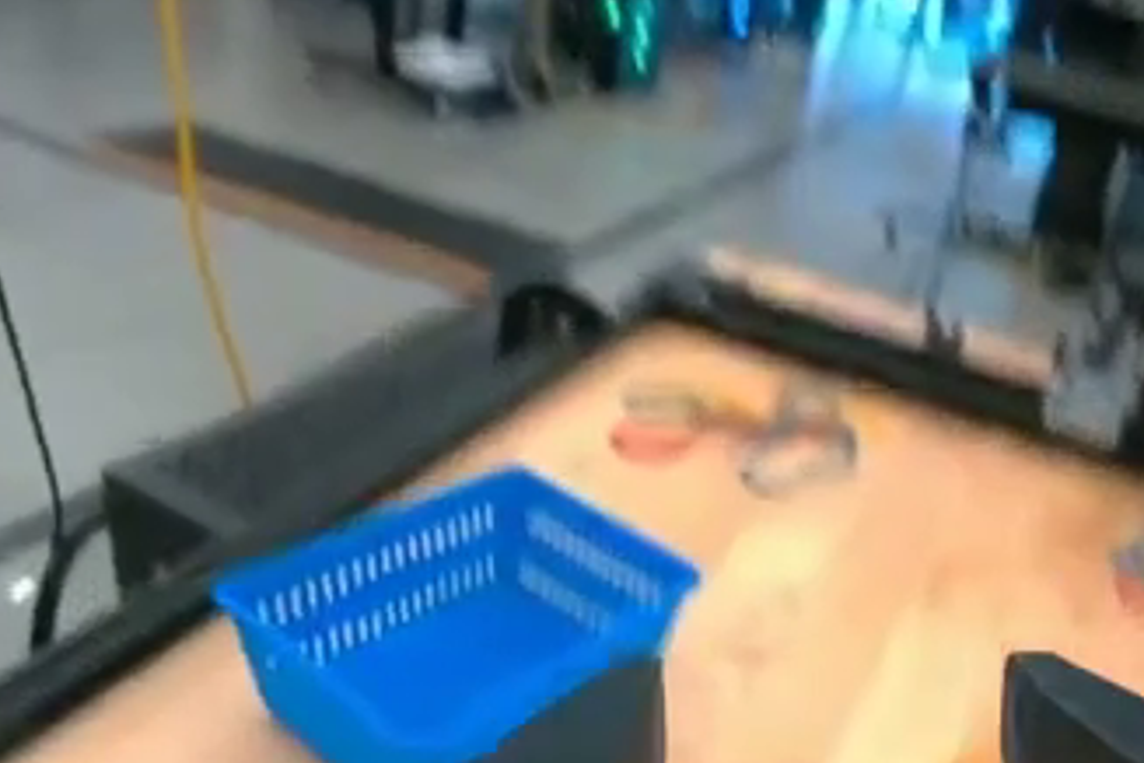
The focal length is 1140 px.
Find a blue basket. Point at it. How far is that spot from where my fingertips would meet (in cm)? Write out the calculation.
Where the fingertips would meet: pixel (835, 724), depth ≈ 11.0 cm
Blue basket: pixel (446, 614), depth ≈ 49.0 cm
Ahead = object depth - fingertip depth = 49.0 - 11.0 = 38.0 cm
Right of the fingertips ≈ -13.3 cm
Down from the fingertips ≈ 1.9 cm
Straight-line distance = √(ahead² + right² + down²) = √(38.0² + (-13.3)² + 1.9²) = 40.3 cm
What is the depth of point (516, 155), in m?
4.050
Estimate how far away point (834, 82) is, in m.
5.180
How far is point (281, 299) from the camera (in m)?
2.720
